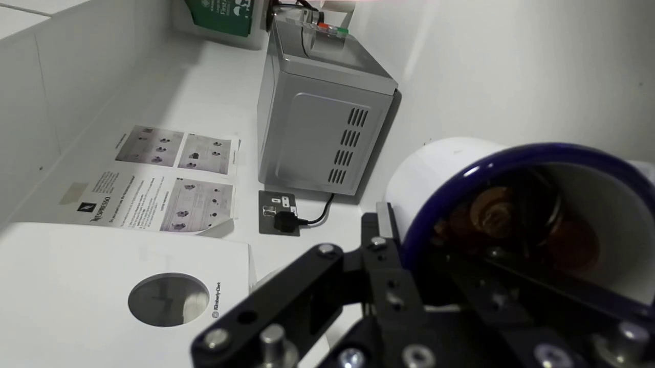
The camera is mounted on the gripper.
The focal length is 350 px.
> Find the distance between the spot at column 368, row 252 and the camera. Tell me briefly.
Estimated at 12.6 centimetres.
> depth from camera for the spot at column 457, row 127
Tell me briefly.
Somewhere near 53.6 centimetres.
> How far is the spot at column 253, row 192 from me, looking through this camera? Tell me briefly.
Somewhere near 80.6 centimetres.
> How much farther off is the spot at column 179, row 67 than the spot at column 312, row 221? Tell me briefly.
Roughly 54.4 centimetres.
